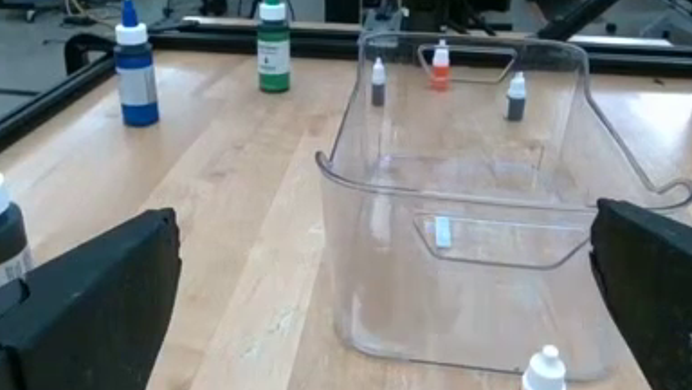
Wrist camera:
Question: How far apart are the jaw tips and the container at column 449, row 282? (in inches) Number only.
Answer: 7.4

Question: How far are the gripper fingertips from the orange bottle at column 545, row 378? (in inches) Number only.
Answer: 6.7

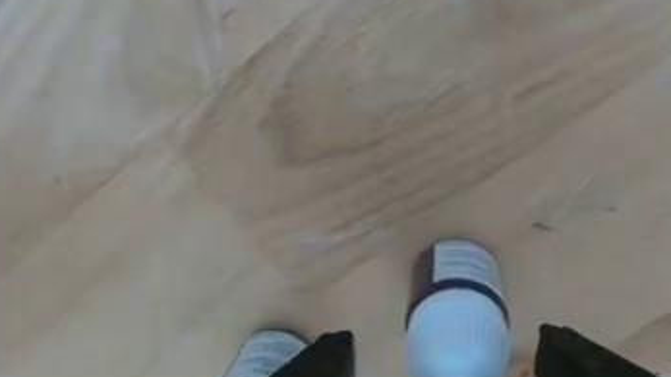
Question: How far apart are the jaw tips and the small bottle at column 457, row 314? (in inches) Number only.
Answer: 0.4

